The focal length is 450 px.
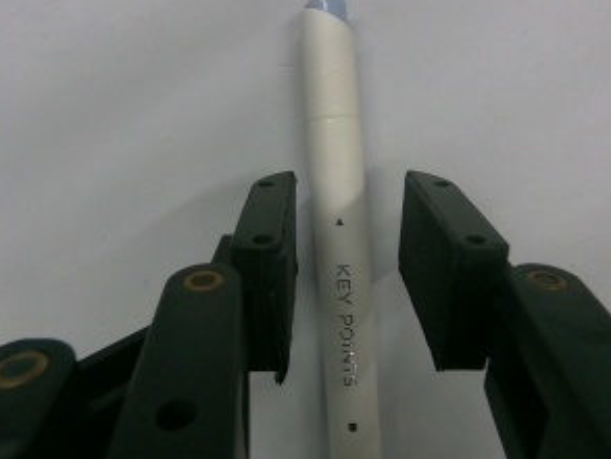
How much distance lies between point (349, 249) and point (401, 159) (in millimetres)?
29

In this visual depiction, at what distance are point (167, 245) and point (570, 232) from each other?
10.9cm

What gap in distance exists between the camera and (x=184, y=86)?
0.407 feet

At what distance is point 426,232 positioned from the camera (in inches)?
3.46

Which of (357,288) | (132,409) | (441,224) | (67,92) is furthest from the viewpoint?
(67,92)

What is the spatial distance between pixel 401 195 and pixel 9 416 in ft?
0.314

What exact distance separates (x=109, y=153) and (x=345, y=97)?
67mm

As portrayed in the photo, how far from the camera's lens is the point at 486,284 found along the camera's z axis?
0.075m

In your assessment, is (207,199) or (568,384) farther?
(207,199)

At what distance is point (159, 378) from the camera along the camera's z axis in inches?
2.17

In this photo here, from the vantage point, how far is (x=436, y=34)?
0.389 feet

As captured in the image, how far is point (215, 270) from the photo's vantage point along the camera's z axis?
0.077 m

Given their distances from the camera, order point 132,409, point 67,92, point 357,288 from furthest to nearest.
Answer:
1. point 67,92
2. point 357,288
3. point 132,409

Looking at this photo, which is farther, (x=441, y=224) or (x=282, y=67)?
(x=282, y=67)

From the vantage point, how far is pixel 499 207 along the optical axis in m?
0.119

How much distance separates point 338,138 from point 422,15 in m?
0.042

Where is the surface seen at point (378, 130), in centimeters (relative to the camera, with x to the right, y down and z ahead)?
(2.0, -2.6, 12.0)

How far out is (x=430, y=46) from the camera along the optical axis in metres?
0.119

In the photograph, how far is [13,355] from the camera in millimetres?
60

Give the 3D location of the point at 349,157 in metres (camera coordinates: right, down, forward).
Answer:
(0.011, -0.018, 0.111)

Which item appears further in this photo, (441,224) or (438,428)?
(438,428)

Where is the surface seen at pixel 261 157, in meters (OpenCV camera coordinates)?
(-0.012, -0.019, 0.123)
